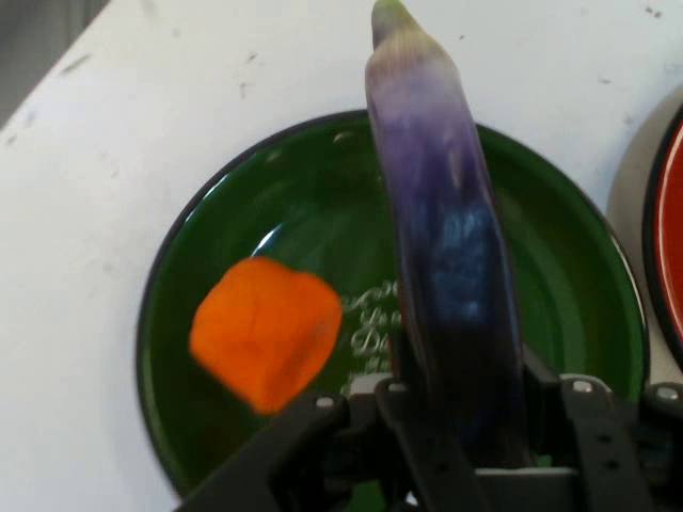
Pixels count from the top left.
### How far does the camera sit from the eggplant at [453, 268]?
15.0 centimetres.

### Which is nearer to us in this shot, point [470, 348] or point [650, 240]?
Point [470, 348].

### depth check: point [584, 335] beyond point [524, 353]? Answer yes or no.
Yes.

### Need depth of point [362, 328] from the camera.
31.5 centimetres.

